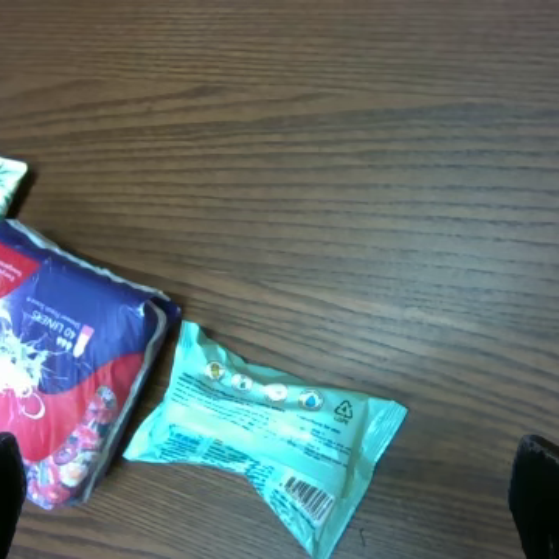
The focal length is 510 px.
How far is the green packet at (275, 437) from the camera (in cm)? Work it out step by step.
Actual size: about 11.4 cm
Opposite edges: (171, 382), (367, 486)
Apparent size = sqrt((367 - 171)^2 + (486 - 382)^2) = 222 px
Distance = focal length * actual size / apparent size = 510 * 11.4 / 222 = 26.2 cm
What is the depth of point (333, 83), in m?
0.305
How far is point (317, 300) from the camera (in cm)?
28.8
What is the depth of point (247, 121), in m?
0.318
